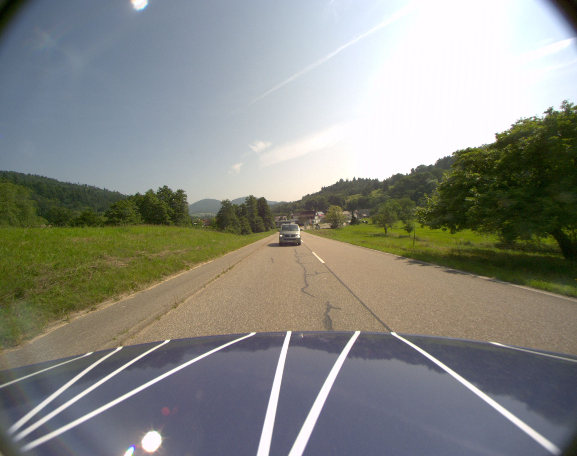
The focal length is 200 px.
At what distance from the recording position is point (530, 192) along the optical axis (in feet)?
22.6

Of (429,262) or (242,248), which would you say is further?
(242,248)

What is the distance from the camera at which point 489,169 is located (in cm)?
950

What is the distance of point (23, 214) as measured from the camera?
53020mm

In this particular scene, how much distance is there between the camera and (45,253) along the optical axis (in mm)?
5247

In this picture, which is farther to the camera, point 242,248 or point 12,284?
point 242,248

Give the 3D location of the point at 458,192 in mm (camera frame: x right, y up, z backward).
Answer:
(7608, 1692, -9123)

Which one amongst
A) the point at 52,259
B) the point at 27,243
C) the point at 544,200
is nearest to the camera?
the point at 52,259

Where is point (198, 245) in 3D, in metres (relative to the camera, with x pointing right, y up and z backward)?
(-5.29, -0.87, -11.81)

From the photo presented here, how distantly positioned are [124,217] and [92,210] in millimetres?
23164

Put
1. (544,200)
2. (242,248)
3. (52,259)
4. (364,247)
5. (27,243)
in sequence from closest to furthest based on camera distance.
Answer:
(52,259)
(27,243)
(544,200)
(364,247)
(242,248)

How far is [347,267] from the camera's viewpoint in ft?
26.8

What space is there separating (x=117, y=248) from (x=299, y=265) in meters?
6.83

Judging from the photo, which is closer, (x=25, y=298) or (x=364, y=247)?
(x=25, y=298)

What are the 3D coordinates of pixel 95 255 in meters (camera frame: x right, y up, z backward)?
(-5.83, -0.76, -6.08)

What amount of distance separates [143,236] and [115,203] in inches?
2204

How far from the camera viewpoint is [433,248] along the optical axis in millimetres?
12253

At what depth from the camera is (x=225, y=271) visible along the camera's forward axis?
7.83 m

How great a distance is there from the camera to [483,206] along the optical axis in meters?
7.31

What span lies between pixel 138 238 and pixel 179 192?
6880 cm

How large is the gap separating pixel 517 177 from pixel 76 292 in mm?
15070

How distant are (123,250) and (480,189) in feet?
46.0

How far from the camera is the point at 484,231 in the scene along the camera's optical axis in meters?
11.5
